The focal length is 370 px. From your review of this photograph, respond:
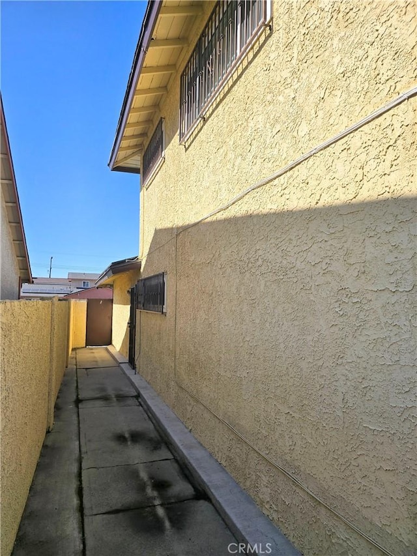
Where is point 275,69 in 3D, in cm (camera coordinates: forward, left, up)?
(337, -61, 189)

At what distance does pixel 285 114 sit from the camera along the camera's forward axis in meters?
3.16

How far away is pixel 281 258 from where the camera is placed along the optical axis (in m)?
3.14

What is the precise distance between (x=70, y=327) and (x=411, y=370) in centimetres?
1361

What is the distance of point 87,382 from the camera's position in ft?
31.9

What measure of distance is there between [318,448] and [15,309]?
2.68m

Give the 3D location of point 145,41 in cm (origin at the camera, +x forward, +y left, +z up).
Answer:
(557, 95, 356)

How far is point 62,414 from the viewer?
6938 millimetres

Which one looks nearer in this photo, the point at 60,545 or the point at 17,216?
the point at 60,545

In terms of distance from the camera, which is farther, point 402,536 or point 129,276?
point 129,276

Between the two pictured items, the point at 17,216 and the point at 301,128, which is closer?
the point at 301,128

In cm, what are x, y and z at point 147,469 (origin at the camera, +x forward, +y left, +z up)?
(461, 76, -238)

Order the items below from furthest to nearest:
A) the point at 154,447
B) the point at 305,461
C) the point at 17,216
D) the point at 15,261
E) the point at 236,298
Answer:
the point at 15,261
the point at 17,216
the point at 154,447
the point at 236,298
the point at 305,461

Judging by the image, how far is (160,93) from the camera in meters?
7.75

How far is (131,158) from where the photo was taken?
11.5 meters

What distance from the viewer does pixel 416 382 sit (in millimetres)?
1918

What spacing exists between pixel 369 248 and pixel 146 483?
12.0 feet

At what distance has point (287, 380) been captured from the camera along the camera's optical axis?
3035mm

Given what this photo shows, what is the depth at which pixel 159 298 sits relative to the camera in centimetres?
767

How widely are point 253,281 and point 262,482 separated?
6.11 feet

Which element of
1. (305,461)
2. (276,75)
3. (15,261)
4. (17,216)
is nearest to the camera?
(305,461)

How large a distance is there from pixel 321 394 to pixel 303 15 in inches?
115

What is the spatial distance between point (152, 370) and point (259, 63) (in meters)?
6.50
